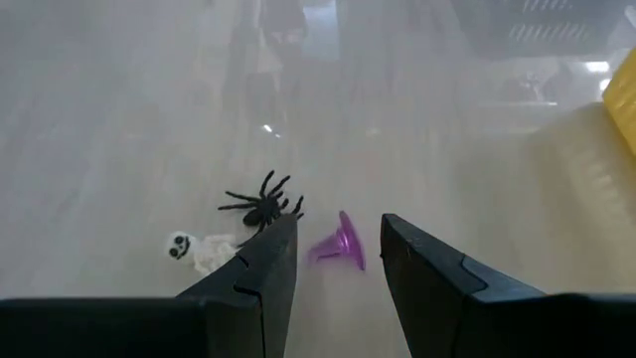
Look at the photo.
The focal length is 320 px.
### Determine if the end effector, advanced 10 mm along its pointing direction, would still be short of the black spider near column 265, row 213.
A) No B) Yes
B

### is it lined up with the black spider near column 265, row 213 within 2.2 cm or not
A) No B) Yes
A

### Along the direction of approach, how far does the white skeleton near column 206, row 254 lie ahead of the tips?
0.3 in

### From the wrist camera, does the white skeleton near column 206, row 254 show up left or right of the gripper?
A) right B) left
B

